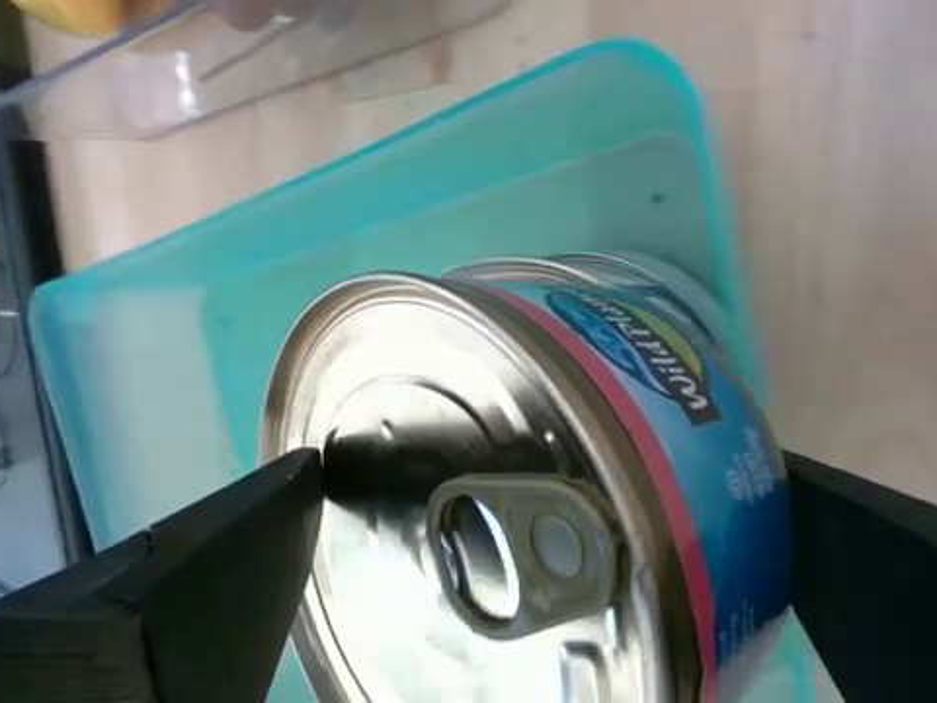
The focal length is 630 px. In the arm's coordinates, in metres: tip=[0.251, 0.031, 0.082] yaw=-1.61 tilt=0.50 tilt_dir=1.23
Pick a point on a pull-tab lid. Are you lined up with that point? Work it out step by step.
Pull-tab lid: pixel (529, 510)
Going straight down, the gripper lands at: (536, 468)
Offset right in the picture: about 0.009 m
Offset up in the picture: about 0.004 m
Picture right, in the arm's axes = (cos(yaw), sin(yaw)) = (cos(-1.61), sin(-1.61)) = (-0.039, -0.999)
Picture up, in the arm's axes = (-sin(yaw), cos(yaw)) = (0.999, -0.039)
Move = offset right * picture right + offset up * picture up = 0.009 * (-0.039, -0.999) + 0.004 * (0.999, -0.039) = (0.004, -0.009) m
Target = tip + move = (0.251, 0.031) + (0.004, -0.009) = (0.255, 0.022) m
Length of the move = sqrt(0.004^2 + (-0.009)^2) = 0.010 m
Lined up (within 0.02 m)? 0.010 < 0.02, so yes
